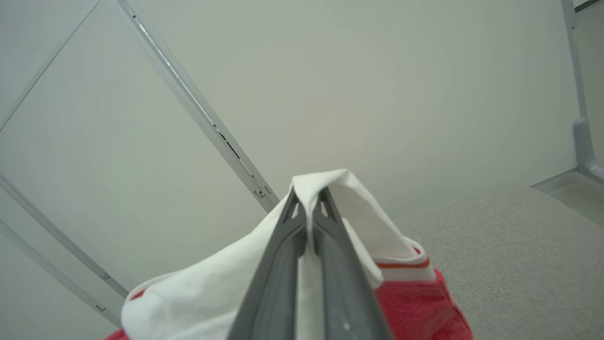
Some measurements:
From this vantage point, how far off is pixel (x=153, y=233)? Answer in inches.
39.7 in.
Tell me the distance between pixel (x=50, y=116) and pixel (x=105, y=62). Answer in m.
0.343 m.
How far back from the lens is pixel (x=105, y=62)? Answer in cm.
73.5 cm.
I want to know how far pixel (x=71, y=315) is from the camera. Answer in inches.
45.0 in.
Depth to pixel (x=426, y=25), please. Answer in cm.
59.7 cm.
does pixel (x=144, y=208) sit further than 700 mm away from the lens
Yes.
